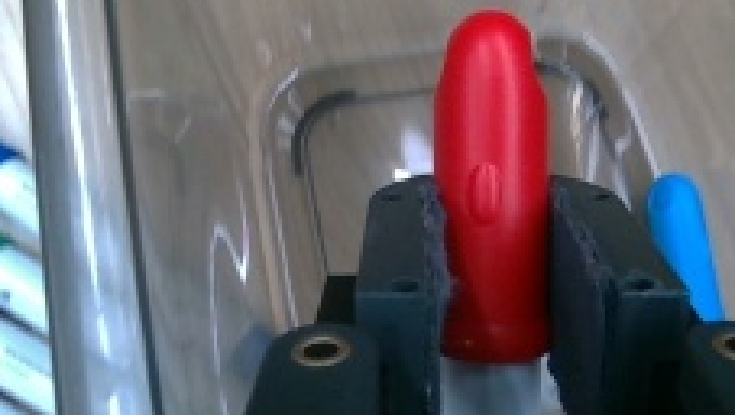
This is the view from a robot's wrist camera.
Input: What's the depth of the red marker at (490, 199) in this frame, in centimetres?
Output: I'd say 9.9 cm.
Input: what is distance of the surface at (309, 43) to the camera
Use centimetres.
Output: Depth: 23.0 cm.
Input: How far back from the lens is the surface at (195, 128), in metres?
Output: Maybe 0.220 m.
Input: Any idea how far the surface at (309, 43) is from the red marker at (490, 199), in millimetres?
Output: 146 mm or so.
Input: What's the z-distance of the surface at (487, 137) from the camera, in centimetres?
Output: Approximately 10.2 cm.
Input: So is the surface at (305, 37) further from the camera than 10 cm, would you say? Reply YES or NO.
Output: YES.
